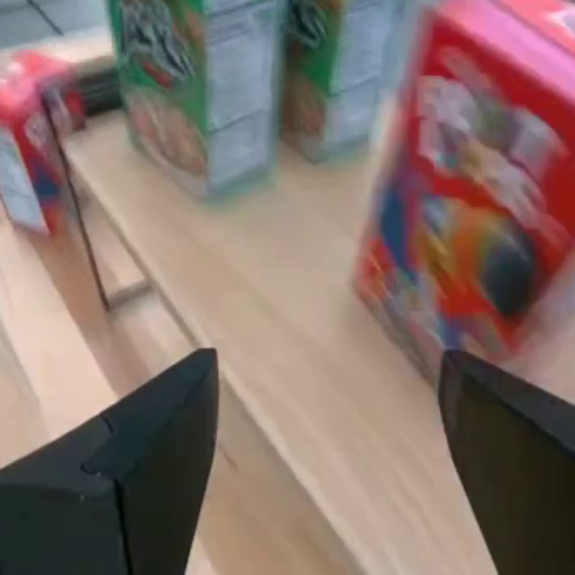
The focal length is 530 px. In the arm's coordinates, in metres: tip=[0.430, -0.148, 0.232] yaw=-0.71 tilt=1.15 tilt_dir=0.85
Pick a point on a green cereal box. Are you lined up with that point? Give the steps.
Green cereal box: at (197, 32)
Going straight down, the gripper lands at: (309, 527)
Gap right in the picture: about -0.043 m
Gap up in the picture: about 0.140 m
Picture right, in the arm's axes = (cos(yaw), sin(yaw)) = (cos(-0.71), sin(-0.71)) = (0.758, -0.652)
Picture up, in the arm's axes = (-sin(yaw), cos(yaw)) = (0.652, 0.758)
Move = gap right * picture right + gap up * picture up = -0.043 * (0.758, -0.652) + 0.140 * (0.652, 0.758) = (0.059, 0.134) m
Goal = tip + move = (0.430, -0.148) + (0.059, 0.134) = (0.489, -0.014) m
Distance to move = sqrt(0.059^2 + 0.134^2) = 0.146 m
Lined up (within 0.02 m)? 0.146 >= 0.02, so no
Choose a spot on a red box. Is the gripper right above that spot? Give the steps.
Red box: at (4, 97)
Going straight down, the gripper lands at: (309, 527)
Gap right in the picture: about -0.196 m
Gap up in the picture: about 0.274 m
Picture right, in the arm's axes = (cos(yaw), sin(yaw)) = (cos(-0.71), sin(-0.71)) = (0.758, -0.652)
Picture up, in the arm's axes = (-sin(yaw), cos(yaw)) = (0.652, 0.758)
Move = gap right * picture right + gap up * picture up = -0.196 * (0.758, -0.652) + 0.274 * (0.652, 0.758) = (0.030, 0.335) m
Goal = tip + move = (0.430, -0.148) + (0.030, 0.335) = (0.460, 0.187) m
Distance to move = sqrt(0.030^2 + 0.335^2) = 0.336 m
Lined up (within 0.02 m)? 0.336 >= 0.02, so no
